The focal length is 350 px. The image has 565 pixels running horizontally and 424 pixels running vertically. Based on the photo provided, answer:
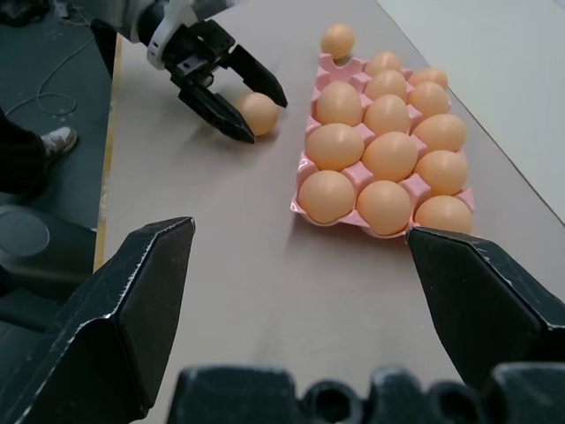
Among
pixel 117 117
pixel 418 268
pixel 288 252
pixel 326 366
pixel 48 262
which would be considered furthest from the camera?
pixel 48 262

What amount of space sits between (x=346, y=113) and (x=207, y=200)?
0.14 m

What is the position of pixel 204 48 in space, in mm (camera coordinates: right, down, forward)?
(-65, -142, 304)

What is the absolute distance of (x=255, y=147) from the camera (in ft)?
1.06

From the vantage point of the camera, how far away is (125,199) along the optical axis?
271mm

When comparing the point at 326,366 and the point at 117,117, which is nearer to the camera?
the point at 326,366

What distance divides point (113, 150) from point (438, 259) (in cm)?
29.0

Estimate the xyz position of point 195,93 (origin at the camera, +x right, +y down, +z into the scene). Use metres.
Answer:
(-0.070, -0.099, 0.296)

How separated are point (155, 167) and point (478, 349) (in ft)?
0.90

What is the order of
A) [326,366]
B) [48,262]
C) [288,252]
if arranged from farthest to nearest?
[48,262], [288,252], [326,366]

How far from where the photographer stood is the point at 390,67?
1.186 ft

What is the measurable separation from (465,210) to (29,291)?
47.6cm

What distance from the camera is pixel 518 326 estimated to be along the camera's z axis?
0.201ft

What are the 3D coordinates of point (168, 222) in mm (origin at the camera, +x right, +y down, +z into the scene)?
(-29, 3, 92)

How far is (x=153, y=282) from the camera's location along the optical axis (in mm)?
69

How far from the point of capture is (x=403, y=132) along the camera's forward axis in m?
0.28

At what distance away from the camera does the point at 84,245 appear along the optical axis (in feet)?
1.47

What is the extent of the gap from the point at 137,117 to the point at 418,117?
26.5 cm

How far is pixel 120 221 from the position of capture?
0.26m

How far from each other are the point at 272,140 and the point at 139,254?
27.4 centimetres

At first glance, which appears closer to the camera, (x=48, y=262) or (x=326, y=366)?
(x=326, y=366)

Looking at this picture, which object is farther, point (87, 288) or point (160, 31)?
point (160, 31)

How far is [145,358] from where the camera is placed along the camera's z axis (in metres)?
0.07
